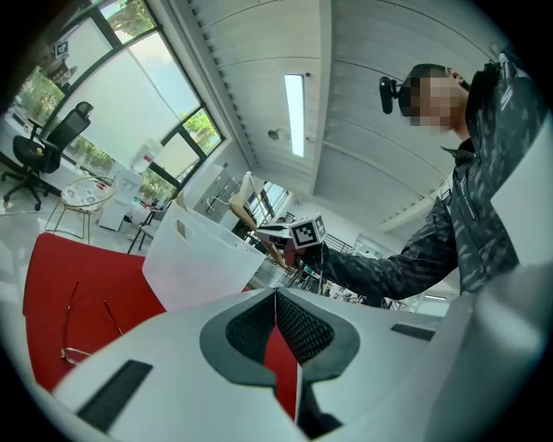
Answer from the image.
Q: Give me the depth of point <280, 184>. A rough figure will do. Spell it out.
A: three hundred fifty-six centimetres
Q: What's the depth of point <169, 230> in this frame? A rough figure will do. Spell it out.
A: twenty-eight centimetres
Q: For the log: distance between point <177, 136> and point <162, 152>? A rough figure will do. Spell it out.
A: forty-one centimetres
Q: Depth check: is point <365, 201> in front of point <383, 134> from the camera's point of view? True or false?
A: false
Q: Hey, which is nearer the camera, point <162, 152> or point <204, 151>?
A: point <162, 152>
